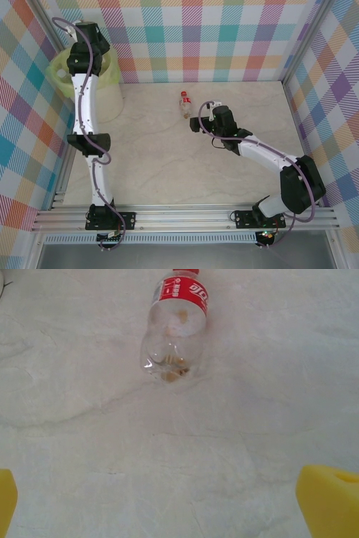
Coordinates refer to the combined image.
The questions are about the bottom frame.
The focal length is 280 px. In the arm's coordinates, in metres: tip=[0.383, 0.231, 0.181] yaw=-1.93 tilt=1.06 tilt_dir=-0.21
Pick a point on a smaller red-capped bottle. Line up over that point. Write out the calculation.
Smaller red-capped bottle: pixel (174, 324)
Going straight down, the gripper lands at: (208, 526)
Error right in the picture ≈ -0.007 m
Error up in the picture ≈ 0.165 m
Picture right, in the arm's axes = (cos(yaw), sin(yaw)) = (cos(-1.93), sin(-1.93)) = (-0.352, -0.936)
Picture up, in the arm's axes = (-sin(yaw), cos(yaw)) = (0.936, -0.352)
Move = error right × picture right + error up × picture up = -0.007 × (-0.352, -0.936) + 0.165 × (0.936, -0.352) = (0.157, -0.052) m
New position = tip + move = (0.383, 0.231) + (0.157, -0.052) = (0.540, 0.179) m
Length of the move = √(0.157² + (-0.052)²) = 0.165 m
Lined up before moving (within 0.02 m)? 0.165 ≥ 0.02, so no
